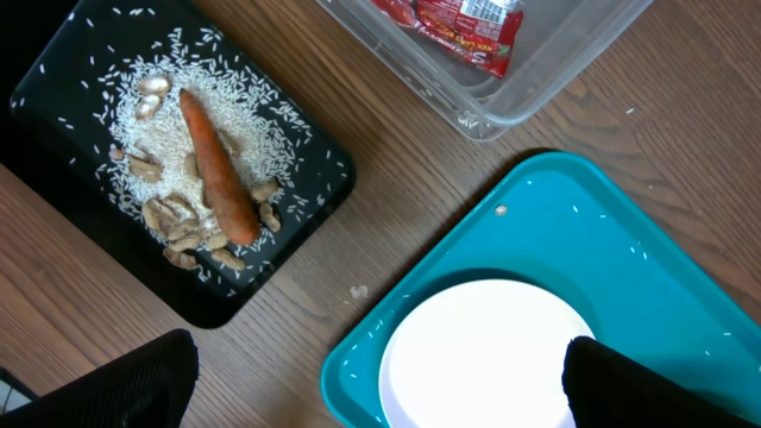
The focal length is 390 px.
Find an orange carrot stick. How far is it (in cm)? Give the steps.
Pixel: (231, 202)
Endpoints: (181, 91), (249, 243)
Span in the image = sqrt((249 - 181)^2 + (243 - 91)^2) = 167 px
True span: about 13.2 cm
Distance = focal length * true span / span in the image = 390 * 13.2 / 167 = 30.8 cm
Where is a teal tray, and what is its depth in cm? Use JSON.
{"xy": [574, 243], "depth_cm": 31.8}
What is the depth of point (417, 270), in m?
0.32
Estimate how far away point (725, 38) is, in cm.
28.9
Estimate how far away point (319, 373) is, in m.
0.35
